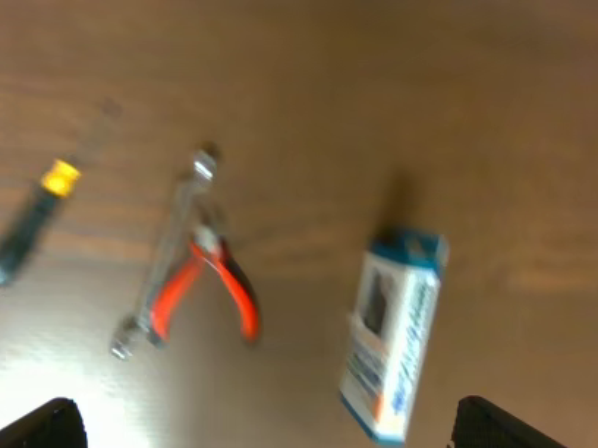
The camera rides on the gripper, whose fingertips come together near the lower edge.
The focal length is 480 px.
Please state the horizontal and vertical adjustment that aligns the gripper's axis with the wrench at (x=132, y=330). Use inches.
The gripper should go 4in to the left and 5in down.
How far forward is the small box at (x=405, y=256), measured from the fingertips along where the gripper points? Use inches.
It's 9in.
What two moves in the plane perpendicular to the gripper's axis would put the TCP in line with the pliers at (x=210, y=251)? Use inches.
You'd move 2in to the left and 3in down.
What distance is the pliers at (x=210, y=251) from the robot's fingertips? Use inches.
About 10in from the pliers at (x=210, y=251).
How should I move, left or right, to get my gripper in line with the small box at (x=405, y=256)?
That's right.
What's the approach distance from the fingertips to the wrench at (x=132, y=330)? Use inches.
Estimated 9in.
